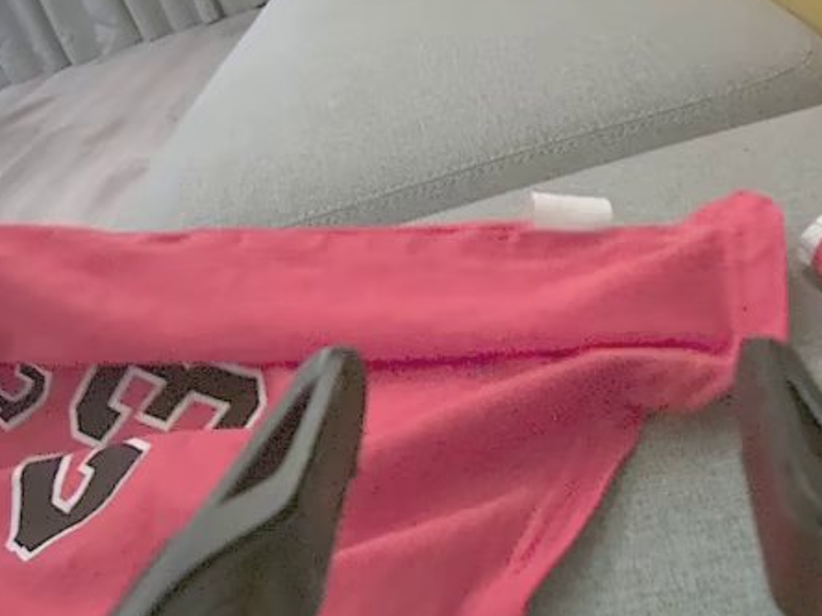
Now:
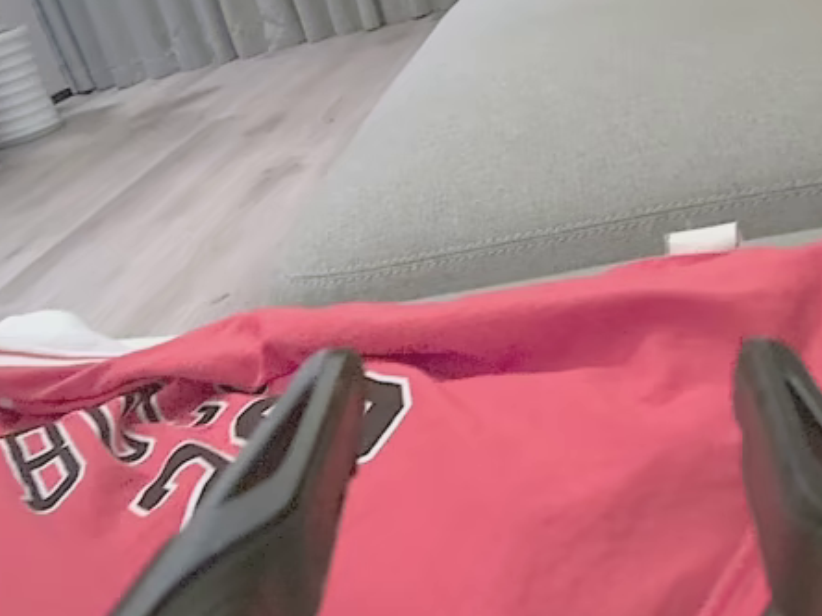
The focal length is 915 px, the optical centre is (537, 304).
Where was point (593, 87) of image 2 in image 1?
[405, 54]
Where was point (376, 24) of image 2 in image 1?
[215, 17]
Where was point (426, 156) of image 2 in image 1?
[244, 138]
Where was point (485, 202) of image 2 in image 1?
[304, 176]
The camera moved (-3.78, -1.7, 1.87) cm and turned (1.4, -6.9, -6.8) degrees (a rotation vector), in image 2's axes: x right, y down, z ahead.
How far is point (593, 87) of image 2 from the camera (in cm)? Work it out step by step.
Same point in image 1: (405, 54)
Lens distortion: small
Corrected for the turn = (405, 54) rotated by (-1.4, 6.9, 6.8) degrees = (545, 73)
Parallax in x = 545 - 593 = -48 px
Pixels from centre = 545 - 537 = 8 px
Depth = (focal length * move right - pixels from centre * move ahead) / parallax = (915 * (-3.78) - 8 * 1.87) / (-48) = (-3458.7 - 14.96) / (-48) = -3473.66 / (-48) = 72.4 cm
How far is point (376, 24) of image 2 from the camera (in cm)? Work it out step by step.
Same point in image 1: (215, 17)
Lens distortion: small
Corrected for the turn = (215, 17) rotated by (-1.4, 6.9, 6.8) degrees = (369, 22)
Parallax in x = 369 - 376 = -7 px, too small to triangulate
Estimated depth: about 369.5 cm
